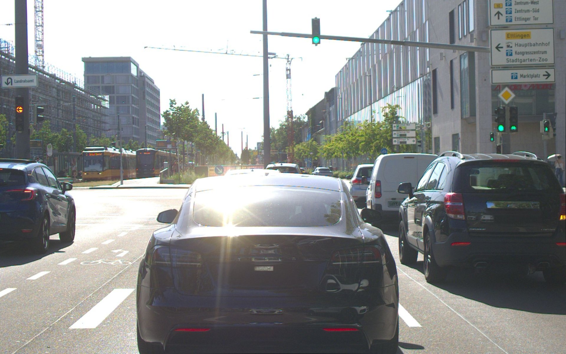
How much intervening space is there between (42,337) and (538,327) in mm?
4642

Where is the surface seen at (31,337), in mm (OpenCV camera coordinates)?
(-2222, 1451, 9010)

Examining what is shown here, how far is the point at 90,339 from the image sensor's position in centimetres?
905

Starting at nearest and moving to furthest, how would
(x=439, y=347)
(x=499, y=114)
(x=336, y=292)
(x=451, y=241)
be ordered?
(x=336, y=292)
(x=439, y=347)
(x=451, y=241)
(x=499, y=114)

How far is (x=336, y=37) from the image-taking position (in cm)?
3213

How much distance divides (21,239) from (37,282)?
3482 mm

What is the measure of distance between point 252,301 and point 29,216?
10.4 meters

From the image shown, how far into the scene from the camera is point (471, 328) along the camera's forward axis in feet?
31.0

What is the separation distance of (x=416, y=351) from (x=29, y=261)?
30.0 ft

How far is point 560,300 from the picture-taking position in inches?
461

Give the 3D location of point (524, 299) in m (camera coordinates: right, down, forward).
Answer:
(2.83, 1.46, 11.75)

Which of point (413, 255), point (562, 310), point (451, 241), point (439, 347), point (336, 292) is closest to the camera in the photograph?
point (336, 292)

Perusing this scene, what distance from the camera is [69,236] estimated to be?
63.7ft

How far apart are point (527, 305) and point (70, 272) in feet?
21.5

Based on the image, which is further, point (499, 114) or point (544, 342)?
point (499, 114)

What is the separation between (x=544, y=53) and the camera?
31964 mm

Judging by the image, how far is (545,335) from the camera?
9.26m

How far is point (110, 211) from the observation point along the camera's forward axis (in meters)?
30.2

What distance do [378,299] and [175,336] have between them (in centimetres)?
142

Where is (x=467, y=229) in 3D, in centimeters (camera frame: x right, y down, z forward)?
(226, 67, 1222)

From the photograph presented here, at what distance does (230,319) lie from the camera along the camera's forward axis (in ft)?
22.2

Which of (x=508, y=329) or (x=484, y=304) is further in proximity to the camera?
(x=484, y=304)

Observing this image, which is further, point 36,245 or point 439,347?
point 36,245
